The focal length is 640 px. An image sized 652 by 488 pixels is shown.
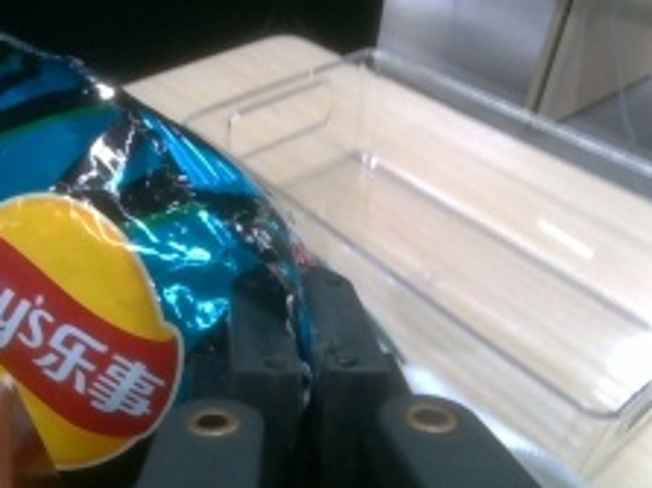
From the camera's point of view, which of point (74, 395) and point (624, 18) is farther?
point (624, 18)

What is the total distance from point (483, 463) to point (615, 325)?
1.076ft

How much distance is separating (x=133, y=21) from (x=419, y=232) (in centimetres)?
114.0

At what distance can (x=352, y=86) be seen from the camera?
435 mm

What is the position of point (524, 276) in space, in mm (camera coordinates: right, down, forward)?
(113, 19, 389)

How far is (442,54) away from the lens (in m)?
2.18

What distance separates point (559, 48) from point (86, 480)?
5.785ft

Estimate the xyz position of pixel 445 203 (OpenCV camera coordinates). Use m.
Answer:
(0.077, -0.026, 0.438)

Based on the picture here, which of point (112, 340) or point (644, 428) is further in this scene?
point (644, 428)

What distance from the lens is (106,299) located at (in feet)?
0.33

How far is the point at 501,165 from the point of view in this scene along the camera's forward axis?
47.6cm

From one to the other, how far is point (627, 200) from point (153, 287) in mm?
417

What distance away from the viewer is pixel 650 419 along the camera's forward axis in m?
0.31

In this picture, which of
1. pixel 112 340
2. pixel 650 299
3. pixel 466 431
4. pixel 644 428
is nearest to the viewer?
pixel 466 431

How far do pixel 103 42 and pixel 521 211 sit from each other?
1145 mm

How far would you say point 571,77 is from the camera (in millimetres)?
1772

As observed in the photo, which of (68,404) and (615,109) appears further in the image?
(615,109)

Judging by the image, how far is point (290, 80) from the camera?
1.308 ft

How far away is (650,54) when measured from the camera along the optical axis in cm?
199.4

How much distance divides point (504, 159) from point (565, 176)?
4.2 cm

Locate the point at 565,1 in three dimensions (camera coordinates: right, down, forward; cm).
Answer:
(54.9, -56.6, 161.7)

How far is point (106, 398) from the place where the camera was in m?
0.10

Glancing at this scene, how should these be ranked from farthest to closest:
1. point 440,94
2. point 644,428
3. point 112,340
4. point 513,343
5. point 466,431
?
1. point 440,94
2. point 513,343
3. point 644,428
4. point 112,340
5. point 466,431
